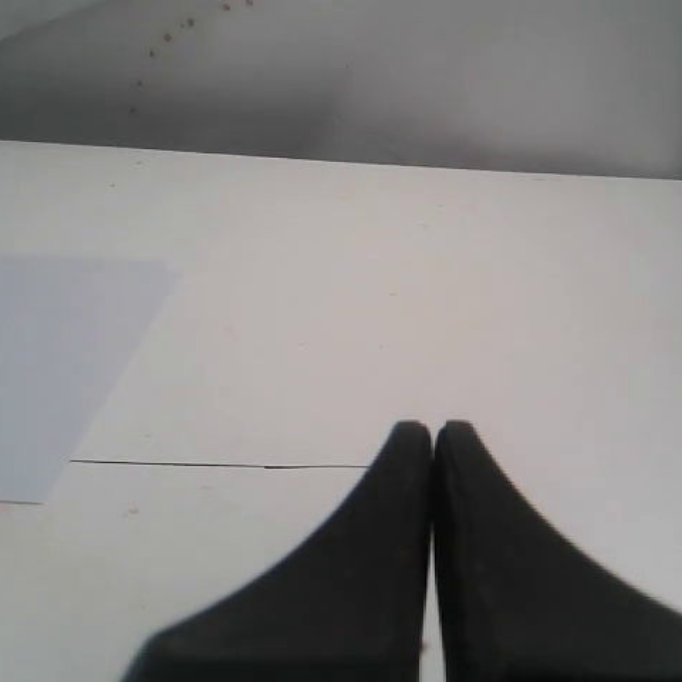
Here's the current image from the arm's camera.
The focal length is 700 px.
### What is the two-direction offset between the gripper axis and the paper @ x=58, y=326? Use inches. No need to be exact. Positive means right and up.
-9, -3

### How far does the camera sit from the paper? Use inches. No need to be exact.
17

